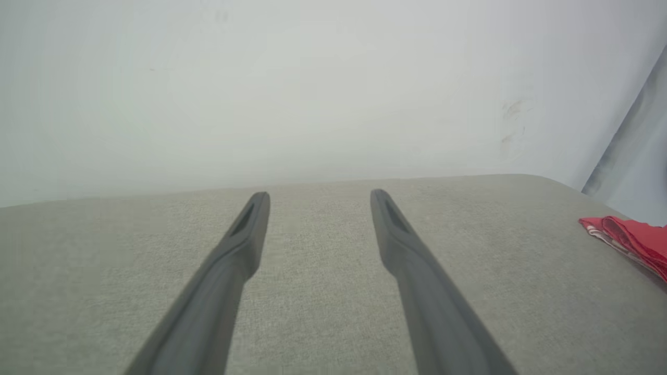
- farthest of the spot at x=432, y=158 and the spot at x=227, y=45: the spot at x=432, y=158
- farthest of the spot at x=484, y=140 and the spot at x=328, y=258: the spot at x=484, y=140
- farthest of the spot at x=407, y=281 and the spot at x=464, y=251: the spot at x=464, y=251
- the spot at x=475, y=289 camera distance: 253 millimetres
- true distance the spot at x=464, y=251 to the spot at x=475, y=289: 55 millimetres
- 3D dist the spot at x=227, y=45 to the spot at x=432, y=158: 559 millimetres
